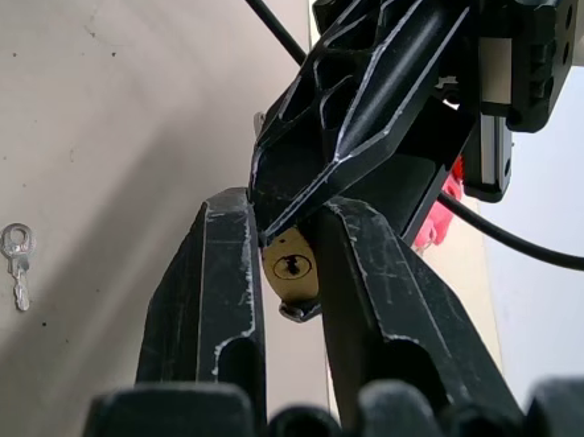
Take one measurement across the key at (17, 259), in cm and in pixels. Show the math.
Real size ~ 2.6 cm
Endpoints: (17, 223), (17, 308)
Apparent size = 308 - 223 = 85 px
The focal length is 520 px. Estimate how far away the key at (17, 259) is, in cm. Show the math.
Depth = focal length * real size / apparent size = 520 * 2.6 / 85 = 15.9 cm
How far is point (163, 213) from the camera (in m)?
0.22
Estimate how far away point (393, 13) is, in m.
0.11
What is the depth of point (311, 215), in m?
0.09
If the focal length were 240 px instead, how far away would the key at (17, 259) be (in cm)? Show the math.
Depth = focal length * real size / apparent size = 240 * 2.6 / 85 = 7.3 cm
